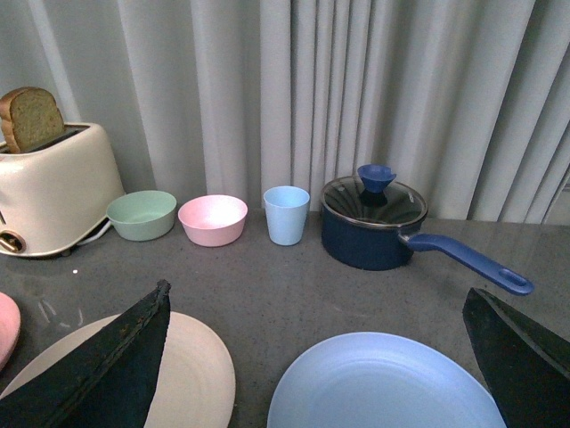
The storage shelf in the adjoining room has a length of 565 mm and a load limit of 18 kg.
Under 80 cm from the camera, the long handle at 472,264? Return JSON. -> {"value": true}
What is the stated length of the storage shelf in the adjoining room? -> The stated length of the storage shelf is 565 mm.
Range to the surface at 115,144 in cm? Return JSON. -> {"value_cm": 69.1}
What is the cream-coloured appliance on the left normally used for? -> It is normally used for toasting slices of bread.
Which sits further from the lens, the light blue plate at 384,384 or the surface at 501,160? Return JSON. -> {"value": "surface at 501,160"}
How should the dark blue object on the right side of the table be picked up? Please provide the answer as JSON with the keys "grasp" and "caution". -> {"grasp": "Hold it firmly by its long side handle and keep it level.", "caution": "Do not tilt it, as the lid may slide off."}
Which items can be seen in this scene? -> The scene contains a toaster with a slice of bread, a green bowl, a pink bowl, a light blue cup, a dark blue lidded pan, a beige plate, a light blue plate and part of a pink object at the left edge, with a grey curtain behind them.
